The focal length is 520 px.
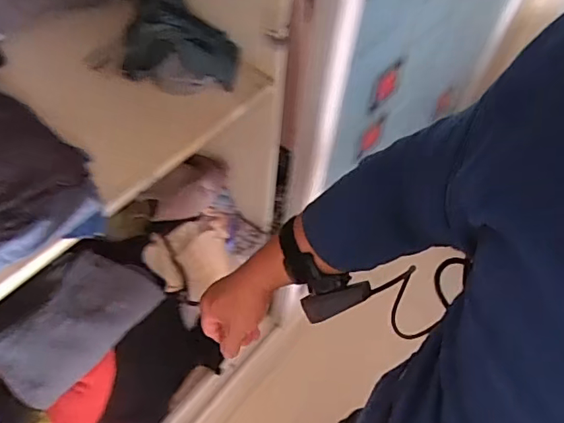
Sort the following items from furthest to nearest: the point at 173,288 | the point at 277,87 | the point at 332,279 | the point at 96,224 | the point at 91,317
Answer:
the point at 173,288, the point at 91,317, the point at 277,87, the point at 96,224, the point at 332,279

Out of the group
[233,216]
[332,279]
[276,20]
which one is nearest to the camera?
[332,279]

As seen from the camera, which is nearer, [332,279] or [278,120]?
[332,279]

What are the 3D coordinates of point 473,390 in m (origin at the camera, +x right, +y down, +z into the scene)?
(0.093, 0.086, 0.258)

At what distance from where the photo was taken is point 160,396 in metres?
1.099

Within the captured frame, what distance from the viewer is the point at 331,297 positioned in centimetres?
53.3

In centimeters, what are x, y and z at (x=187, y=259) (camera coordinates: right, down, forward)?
(-19.8, 9.8, 107.9)

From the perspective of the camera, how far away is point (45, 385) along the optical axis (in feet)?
2.866

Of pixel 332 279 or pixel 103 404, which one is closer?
pixel 332 279

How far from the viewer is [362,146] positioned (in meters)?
0.985

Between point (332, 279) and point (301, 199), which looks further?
point (301, 199)

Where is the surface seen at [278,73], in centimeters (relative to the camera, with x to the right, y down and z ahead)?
(-0.6, -22.5, 83.8)

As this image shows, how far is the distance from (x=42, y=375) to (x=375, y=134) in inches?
28.29

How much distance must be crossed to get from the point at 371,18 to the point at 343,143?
284mm

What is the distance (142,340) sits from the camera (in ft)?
3.598

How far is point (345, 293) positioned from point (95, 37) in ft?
2.066

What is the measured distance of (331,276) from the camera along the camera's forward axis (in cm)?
53.0

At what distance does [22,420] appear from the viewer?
0.852 m

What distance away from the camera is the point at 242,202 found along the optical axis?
1156 millimetres

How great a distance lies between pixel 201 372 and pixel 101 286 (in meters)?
0.325

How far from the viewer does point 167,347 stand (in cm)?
113.5

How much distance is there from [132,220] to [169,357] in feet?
1.018

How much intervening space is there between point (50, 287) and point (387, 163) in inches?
29.98
